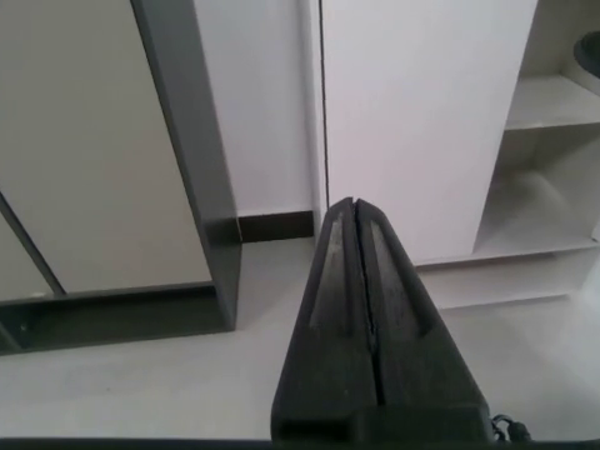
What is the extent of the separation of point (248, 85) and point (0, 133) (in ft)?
1.176

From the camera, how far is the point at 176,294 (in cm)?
73.1

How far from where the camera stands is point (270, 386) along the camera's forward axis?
2.042 feet

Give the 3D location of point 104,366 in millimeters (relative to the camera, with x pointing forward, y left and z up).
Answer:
(667, 314, -228)

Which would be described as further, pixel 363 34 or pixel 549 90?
pixel 549 90

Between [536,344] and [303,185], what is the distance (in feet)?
1.639

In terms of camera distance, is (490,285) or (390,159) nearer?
(390,159)

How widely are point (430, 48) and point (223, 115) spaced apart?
40.5 centimetres

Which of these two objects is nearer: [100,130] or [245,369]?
[100,130]

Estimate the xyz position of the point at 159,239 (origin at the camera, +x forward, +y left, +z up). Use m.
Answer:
(0.569, 0.192, -0.020)

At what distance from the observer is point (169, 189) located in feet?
1.713

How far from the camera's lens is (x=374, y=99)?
458 millimetres

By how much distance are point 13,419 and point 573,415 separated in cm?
81.1

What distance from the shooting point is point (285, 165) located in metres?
0.788

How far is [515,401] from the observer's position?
57.5 centimetres

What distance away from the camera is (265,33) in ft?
2.120

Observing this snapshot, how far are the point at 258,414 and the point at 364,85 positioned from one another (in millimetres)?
469

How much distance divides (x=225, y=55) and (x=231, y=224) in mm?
294

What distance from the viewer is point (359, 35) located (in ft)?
1.368

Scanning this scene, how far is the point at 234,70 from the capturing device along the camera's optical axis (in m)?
0.678

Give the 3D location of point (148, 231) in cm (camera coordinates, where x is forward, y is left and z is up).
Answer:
(56.0, 20.4, -1.0)
